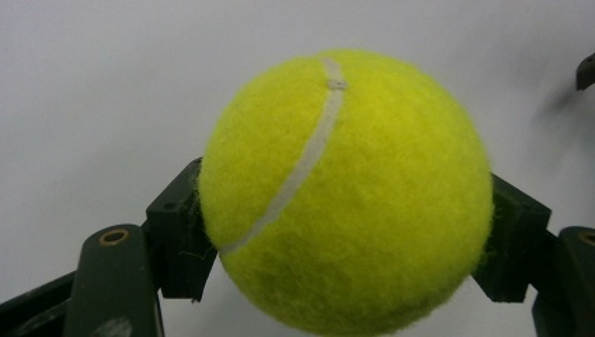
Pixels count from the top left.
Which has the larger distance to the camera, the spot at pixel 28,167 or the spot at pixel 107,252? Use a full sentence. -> Between the spot at pixel 107,252 and the spot at pixel 28,167, the one that lies farther from the camera is the spot at pixel 28,167.
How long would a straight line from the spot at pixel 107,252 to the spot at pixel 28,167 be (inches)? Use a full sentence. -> As the crow flies, the spot at pixel 107,252 to the spot at pixel 28,167 is 5.6 inches.
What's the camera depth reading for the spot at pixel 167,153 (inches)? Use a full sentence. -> In this image, the depth of the spot at pixel 167,153 is roughly 6.9 inches.
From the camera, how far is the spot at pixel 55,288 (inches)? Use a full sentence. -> In camera coordinates, the spot at pixel 55,288 has a depth of 2.4 inches.
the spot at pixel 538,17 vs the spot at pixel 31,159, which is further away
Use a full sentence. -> Between the spot at pixel 538,17 and the spot at pixel 31,159, the one lying at greater depth is the spot at pixel 538,17.
